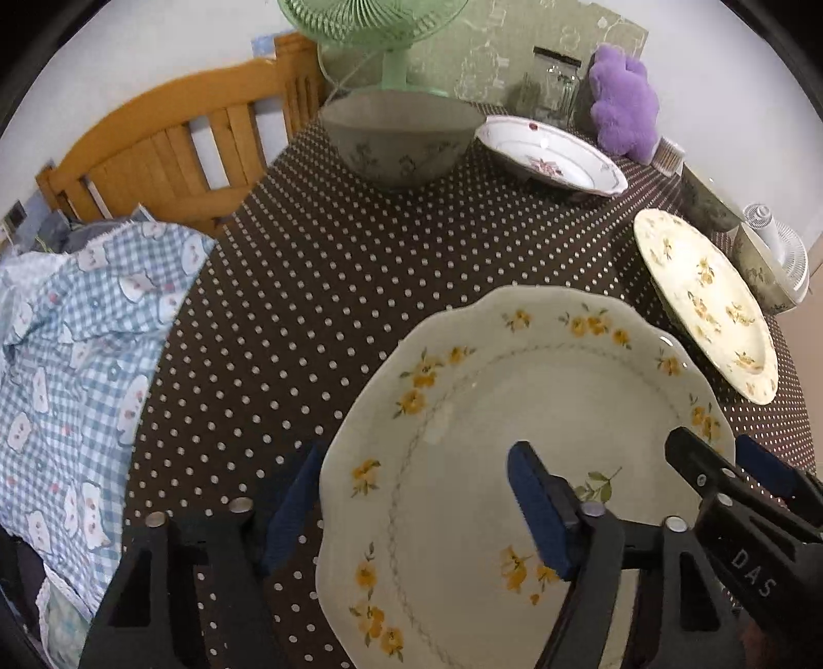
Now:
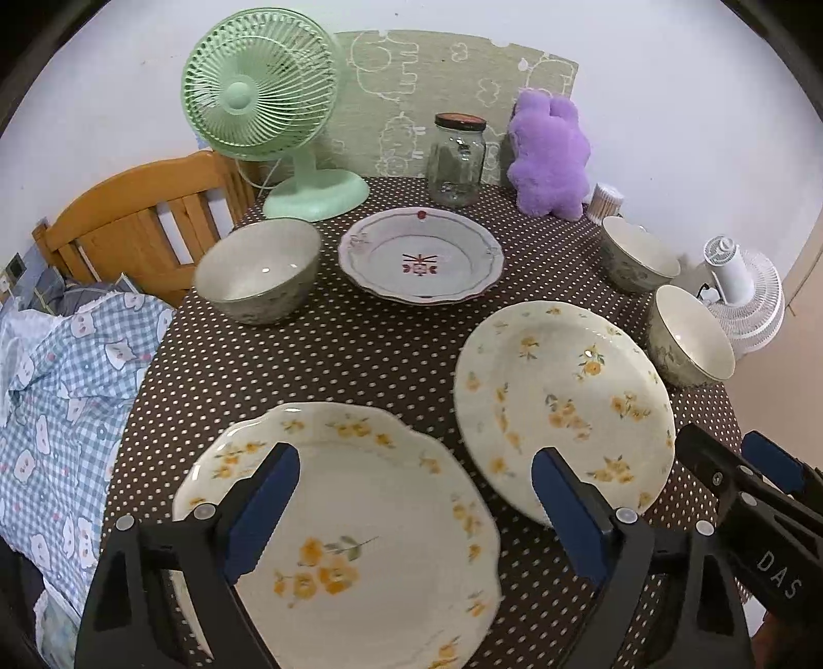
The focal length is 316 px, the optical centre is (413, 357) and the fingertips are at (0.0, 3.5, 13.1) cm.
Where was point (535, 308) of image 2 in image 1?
[664, 216]
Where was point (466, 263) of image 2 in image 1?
[584, 174]
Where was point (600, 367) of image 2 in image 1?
[711, 278]
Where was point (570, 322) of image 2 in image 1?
[689, 234]
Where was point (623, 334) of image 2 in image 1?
[722, 254]
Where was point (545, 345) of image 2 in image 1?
[675, 249]
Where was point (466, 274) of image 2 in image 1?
[589, 182]
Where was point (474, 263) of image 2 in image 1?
[593, 175]
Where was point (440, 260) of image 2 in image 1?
[560, 167]
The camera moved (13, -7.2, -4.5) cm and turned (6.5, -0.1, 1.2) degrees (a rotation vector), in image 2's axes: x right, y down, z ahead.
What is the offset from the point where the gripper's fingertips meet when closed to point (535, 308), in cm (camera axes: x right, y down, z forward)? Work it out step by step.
Same point in image 1: (664, 216)
Lens distortion: too large to triangulate
Depth ≈ 26.8 cm
Right of the camera ≈ 10.9 cm
Down from the camera ≈ -4.4 cm
Offset = (right, down, depth) − fingertips = (10.9, -4.4, 26.8) − (0.0, 3.5, 13.1) = (10.9, -7.9, 13.7) cm
Between the fingers? no
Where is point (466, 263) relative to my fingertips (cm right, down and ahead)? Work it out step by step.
Same point in image 1: (584, 174)
Lens distortion: too large to triangulate
Depth ≈ 34.0 cm
Right of the camera ≈ 5.9 cm
Down from the camera ≈ -10.5 cm
Offset = (right, down, depth) − fingertips = (5.9, -10.5, 34.0) − (0.0, 3.5, 13.1) = (5.9, -14.0, 20.9) cm
Between the fingers? no
